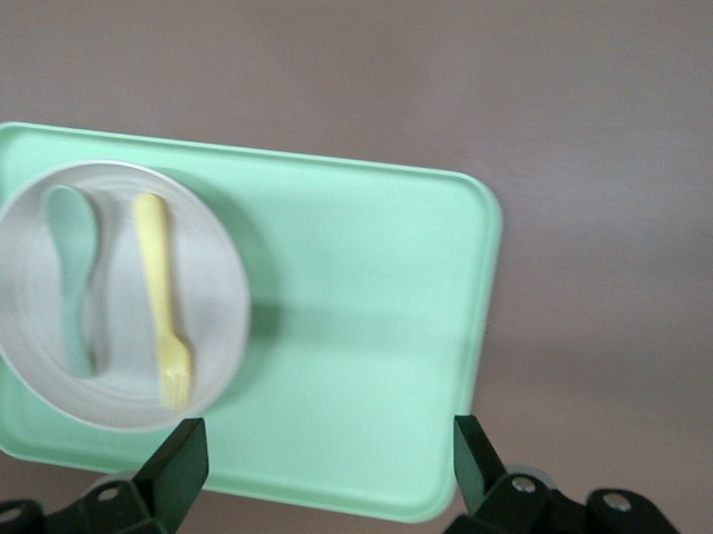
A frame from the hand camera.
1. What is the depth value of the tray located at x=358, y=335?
Depth: 12 inches.
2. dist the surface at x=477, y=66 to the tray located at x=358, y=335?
I'd say 8 inches.
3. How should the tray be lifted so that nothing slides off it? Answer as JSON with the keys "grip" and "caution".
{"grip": "hold the rim at two opposite sides and lift evenly", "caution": "keep it level and move slowly, since the load sits toward one end"}
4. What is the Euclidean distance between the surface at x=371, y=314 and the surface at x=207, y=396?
I get 5 inches.
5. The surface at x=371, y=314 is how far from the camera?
The depth is 12 inches.
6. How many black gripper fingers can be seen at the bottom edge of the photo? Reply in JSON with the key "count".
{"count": 2}
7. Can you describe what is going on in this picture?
A mint green tray lies on a plain brownish surface, with a round white plate on its left side. A blue-green spoon and a pale yellow fork rest side by side on the plate. Two black gripper fingers reach in from the bottom of the view.
